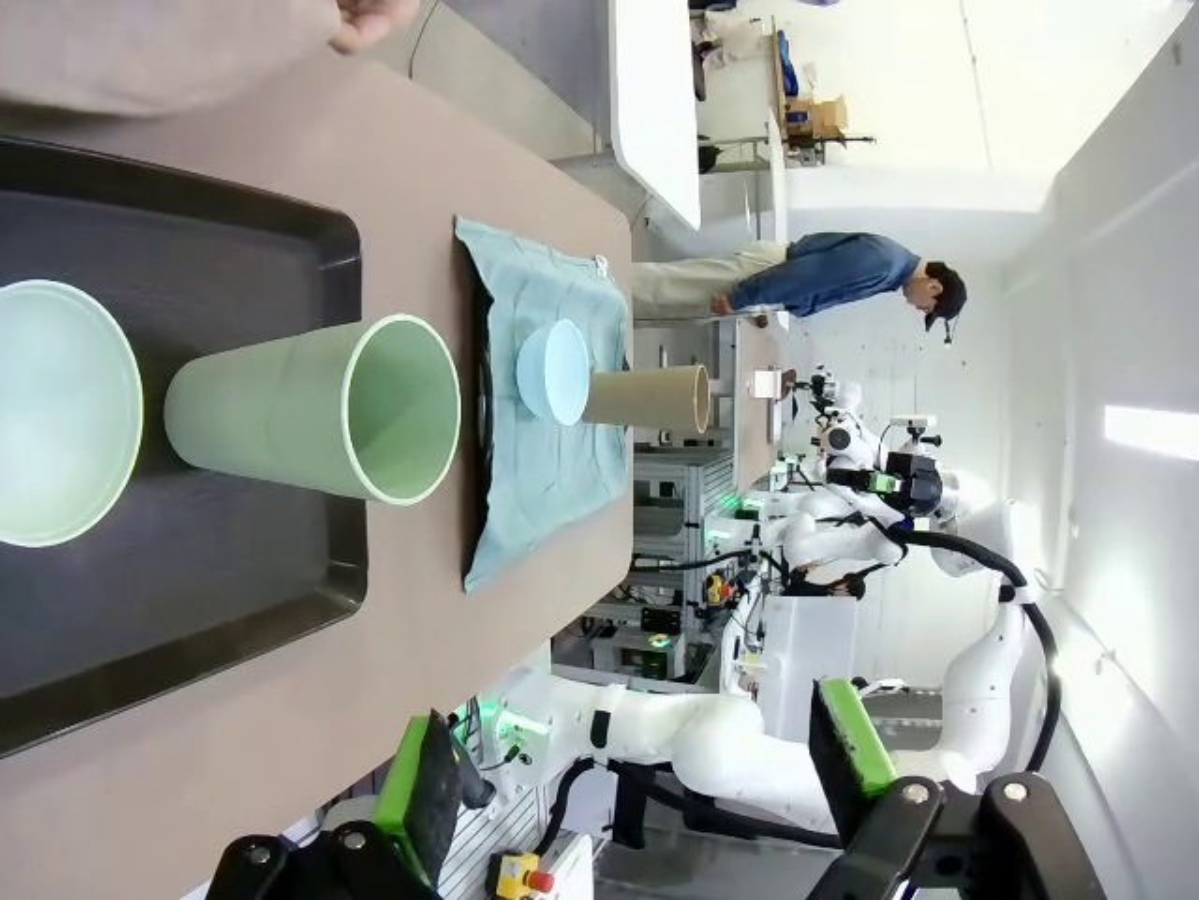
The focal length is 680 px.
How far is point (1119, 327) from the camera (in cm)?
300.5
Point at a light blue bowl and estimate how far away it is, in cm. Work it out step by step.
Position in the image: (555, 357)
Opposite edges: (553, 323), (553, 420)
Apparent size = 420 - 323 = 97 px
Physical size ≈ 11.0 cm
Distance = focal length · physical size / apparent size = 680 · 11.0 / 97 = 77.1 cm
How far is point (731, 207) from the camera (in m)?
4.925
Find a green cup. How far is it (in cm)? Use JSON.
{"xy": [319, 404], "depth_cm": 28.9}
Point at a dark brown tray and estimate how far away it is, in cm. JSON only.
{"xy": [207, 570], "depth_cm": 40.4}
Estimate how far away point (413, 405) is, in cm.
37.0
